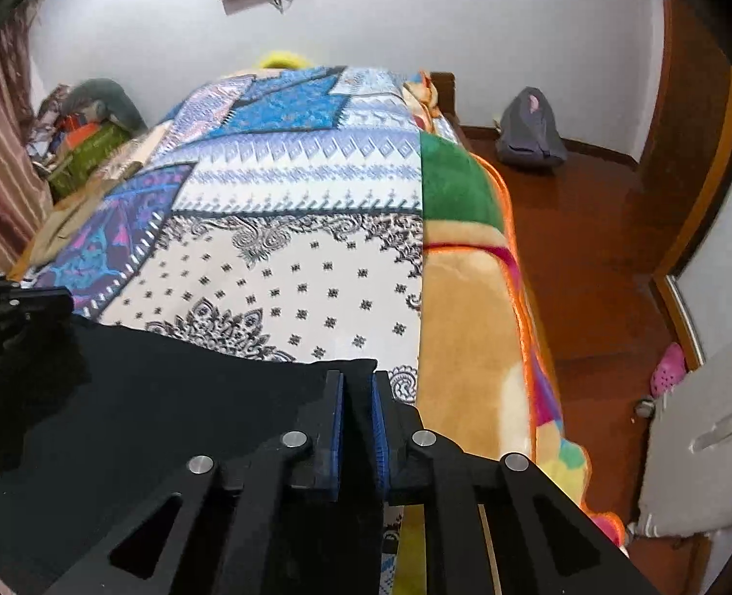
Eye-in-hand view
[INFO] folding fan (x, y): no folding fan in this image
[INFO] grey backpack (x, y): (530, 127)
[INFO] Euclidean distance point (463, 231) to point (252, 317): 0.173 metres
[INFO] wooden floor in view: yes
